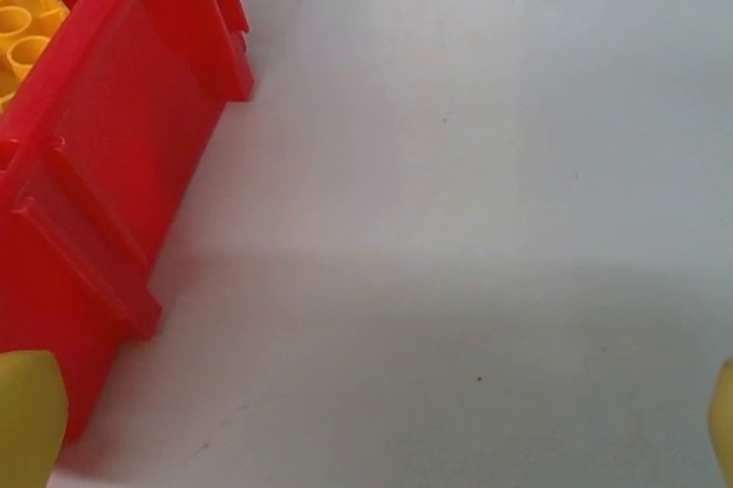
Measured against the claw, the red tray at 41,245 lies left.
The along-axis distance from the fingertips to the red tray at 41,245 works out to 4.1 centimetres.
